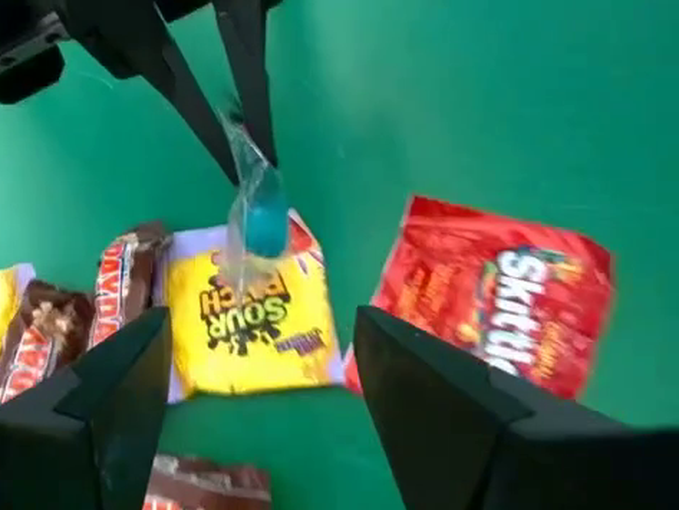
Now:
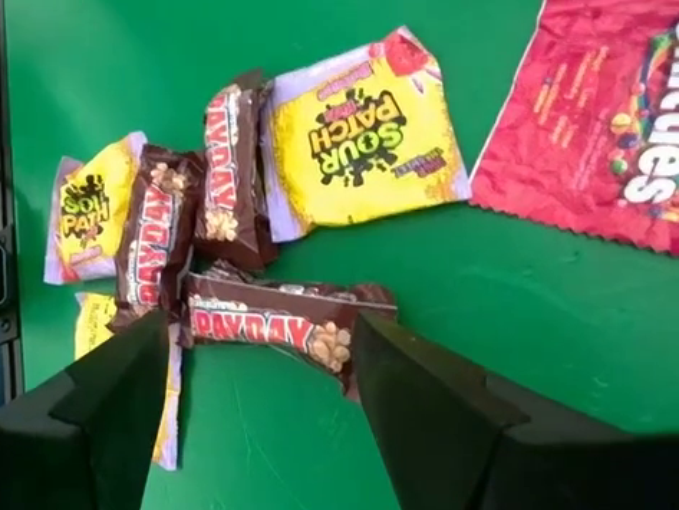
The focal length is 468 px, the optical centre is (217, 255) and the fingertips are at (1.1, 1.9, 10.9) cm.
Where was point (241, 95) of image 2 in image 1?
[138, 247]
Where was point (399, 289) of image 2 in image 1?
[275, 474]
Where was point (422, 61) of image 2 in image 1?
[308, 243]
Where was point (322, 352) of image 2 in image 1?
out of view
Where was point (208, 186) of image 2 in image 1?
[92, 336]
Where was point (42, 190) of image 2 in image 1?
out of view
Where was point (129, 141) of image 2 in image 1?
[16, 272]
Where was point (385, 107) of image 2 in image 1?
[272, 281]
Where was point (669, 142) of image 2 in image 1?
[499, 355]
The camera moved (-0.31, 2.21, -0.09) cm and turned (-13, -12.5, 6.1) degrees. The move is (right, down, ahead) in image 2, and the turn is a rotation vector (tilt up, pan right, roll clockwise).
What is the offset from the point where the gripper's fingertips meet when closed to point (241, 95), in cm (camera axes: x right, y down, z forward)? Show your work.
In image 1: (138, 247)
Lens distortion: small
Without the rotation = (138, 247) rotated by (13, 12.5, -6.1) degrees = (234, 142)
Parallax in y = 142 - 95 = 47 px
Pixels from centre = 142 - 255 = -113 px
Depth = (focal length * move down - pixels from centre * move ahead) / parallax = (468 * 2.21 - (-113) * (-0.09)) / 47 = (1034.28 - 10.17) / 47 = 1024.11 / 47 = 21.8 cm
Right of the camera = (x - centre x) * depth / focal length = (241 - 217) * 21.8 / 468 = 1.1 cm
Down from the camera = (y - centre y) * depth / focal length = (95 - 255) * 21.8 / 468 = -7.5 cm
From the fingertips = (right, down, depth) - fingertips = (1.1, -7.5, 21.8) - (1.1, 1.9, 10.9) = (0.0, -9.4, 10.9) cm
Is that point where the fingertips would close? no
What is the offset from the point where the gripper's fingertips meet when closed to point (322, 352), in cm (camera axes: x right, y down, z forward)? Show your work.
In image 1: out of view, so can't triangulate
Depth by eye: about 16.3 cm
Right of the camera = (x - centre x) * depth / focal length = (322 - 217) * 16.3 / 468 = 3.7 cm
Down from the camera = (y - centre y) * depth / focal length = (352 - 255) * 16.3 / 468 = 3.4 cm
From the fingertips = (right, down, depth) - fingertips = (3.7, 3.4, 16.3) - (1.1, 1.9, 10.9) = (2.6, 1.5, 5.4) cm
Is that point where the fingertips would close? no
